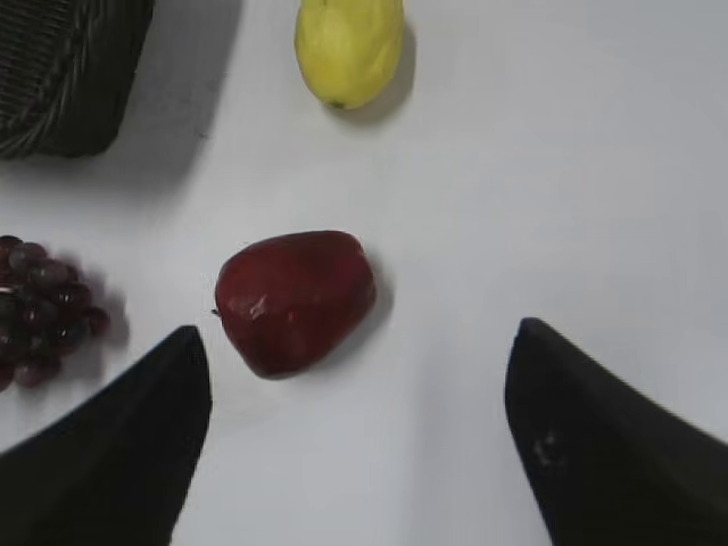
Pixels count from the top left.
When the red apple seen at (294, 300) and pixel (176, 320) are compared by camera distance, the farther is pixel (176, 320).
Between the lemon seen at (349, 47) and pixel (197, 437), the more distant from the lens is the lemon seen at (349, 47).
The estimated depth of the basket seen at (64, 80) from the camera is 11 inches.
